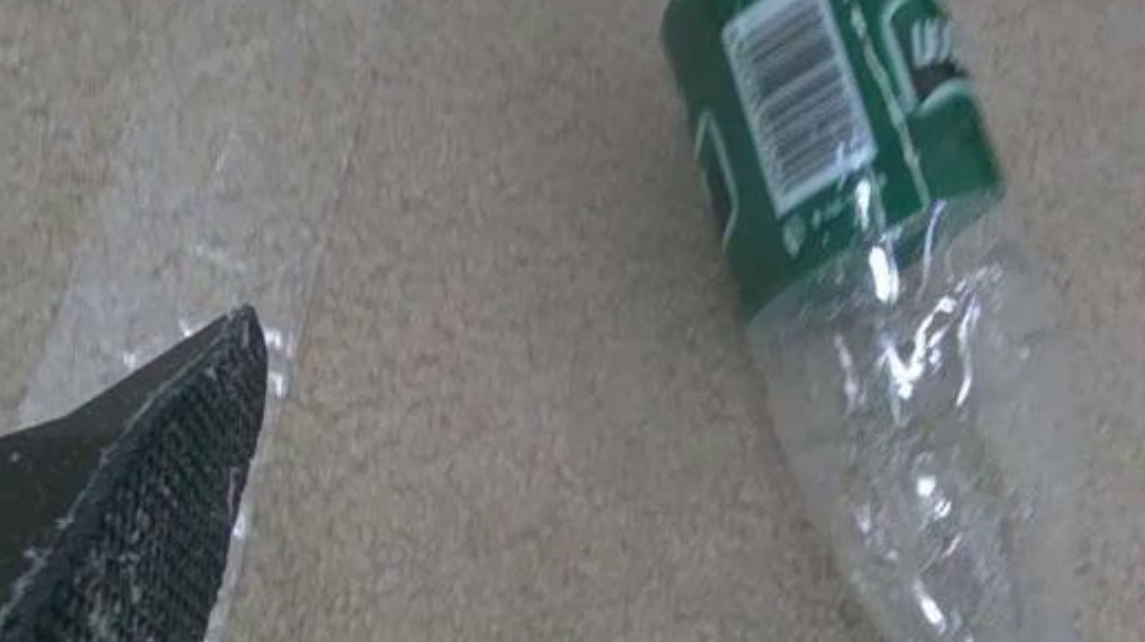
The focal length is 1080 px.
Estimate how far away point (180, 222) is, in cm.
23.7
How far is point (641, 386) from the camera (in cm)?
24.9
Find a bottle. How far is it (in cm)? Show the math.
Pixel: (900, 313)
Endpoints: (753, 360), (1029, 258)
Size in the image = √((1029 - 753)² + (360 - 258)²) = 294 px
Actual size ≈ 5.7 cm
Depth = focal length × actual size / size in the image = 1080 × 5.7 / 294 = 20.9 cm
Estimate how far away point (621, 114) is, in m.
0.273
